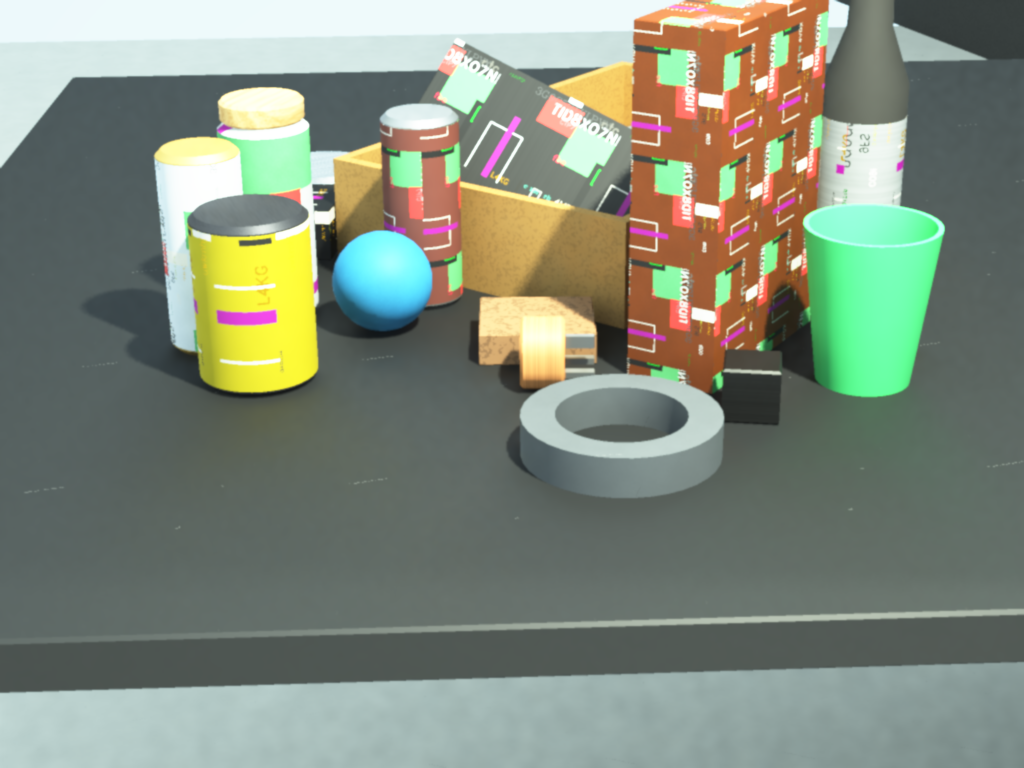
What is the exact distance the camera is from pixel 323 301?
1.24 meters

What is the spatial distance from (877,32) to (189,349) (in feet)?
1.68

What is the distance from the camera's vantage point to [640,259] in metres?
1.07

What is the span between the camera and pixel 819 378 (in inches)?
43.01

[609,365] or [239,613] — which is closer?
[239,613]

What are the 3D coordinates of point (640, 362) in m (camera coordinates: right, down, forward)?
(0.080, -0.013, 1.100)

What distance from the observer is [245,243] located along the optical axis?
1040 mm

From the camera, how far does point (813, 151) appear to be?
1133 millimetres

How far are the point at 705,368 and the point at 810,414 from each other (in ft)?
0.23

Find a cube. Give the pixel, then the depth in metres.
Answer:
[751,386], 1.030 metres

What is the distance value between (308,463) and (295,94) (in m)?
0.29

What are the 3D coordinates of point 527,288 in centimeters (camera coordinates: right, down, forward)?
(1.1, -6.6, 122.3)

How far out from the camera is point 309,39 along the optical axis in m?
5.64

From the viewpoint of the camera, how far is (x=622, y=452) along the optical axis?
0.95m

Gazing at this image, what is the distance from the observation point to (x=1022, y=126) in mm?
1641

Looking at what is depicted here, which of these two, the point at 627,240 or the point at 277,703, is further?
the point at 277,703

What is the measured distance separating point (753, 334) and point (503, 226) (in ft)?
0.67

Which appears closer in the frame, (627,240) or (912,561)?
(912,561)

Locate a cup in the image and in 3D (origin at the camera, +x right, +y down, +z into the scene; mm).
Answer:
[868,293], at (211, -54, 1040)
